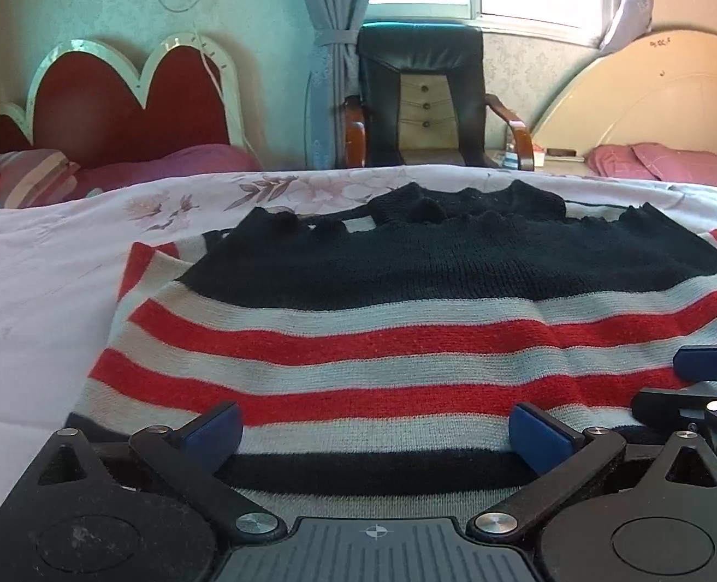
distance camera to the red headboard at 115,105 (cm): 132
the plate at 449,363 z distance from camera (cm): No plate in this image
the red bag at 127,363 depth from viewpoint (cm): Not in the image
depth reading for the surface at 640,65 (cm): 119
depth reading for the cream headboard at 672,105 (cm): 126
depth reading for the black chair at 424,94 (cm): 130
